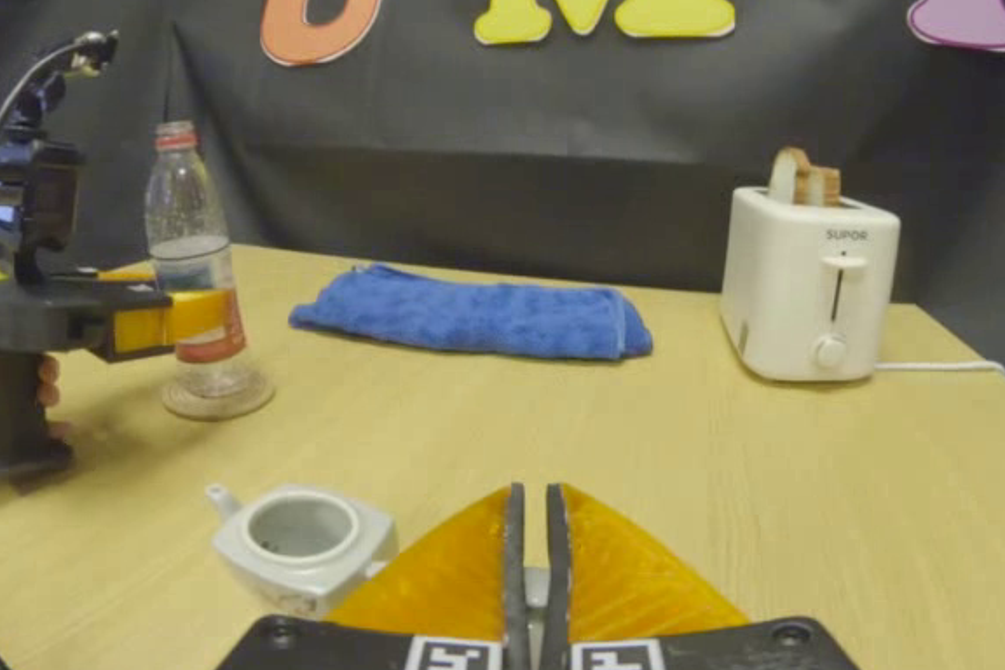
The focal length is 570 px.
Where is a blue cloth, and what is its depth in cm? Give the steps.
Pixel: (534, 321)
Endpoints: (316, 298), (646, 330)
Apparent size = √((646 − 316)² + (330 − 298)²) = 332 px
Actual size ≈ 35.0 cm
Depth = focal length × actual size / apparent size = 570 × 35.0 / 332 = 60.1 cm
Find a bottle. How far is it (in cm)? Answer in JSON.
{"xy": [217, 386], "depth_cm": 38.1}
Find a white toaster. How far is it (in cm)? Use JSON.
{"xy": [806, 252], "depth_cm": 42.6}
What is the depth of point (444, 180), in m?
0.869
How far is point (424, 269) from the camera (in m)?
0.903
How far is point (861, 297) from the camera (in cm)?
42.0
